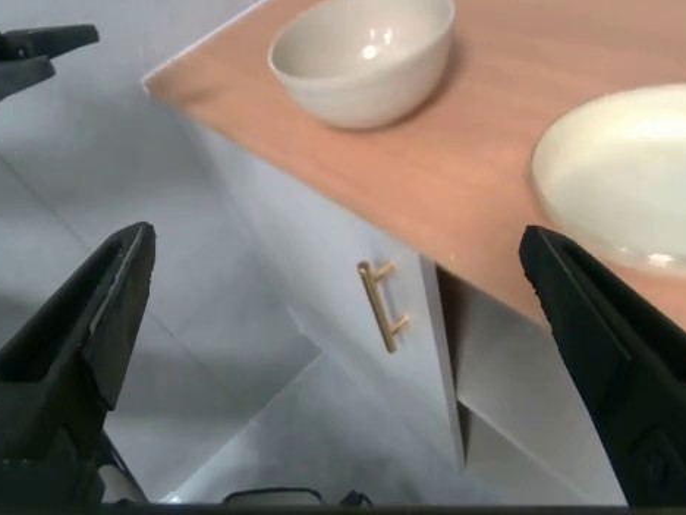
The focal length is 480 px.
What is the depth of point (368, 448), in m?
0.993
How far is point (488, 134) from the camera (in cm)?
36.2
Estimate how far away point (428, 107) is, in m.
0.405
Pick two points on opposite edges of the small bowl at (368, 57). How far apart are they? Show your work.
Real size ≈ 13.9 cm
Endpoints: (268, 57), (447, 57)
Apparent size = 447 - 268 = 179 px
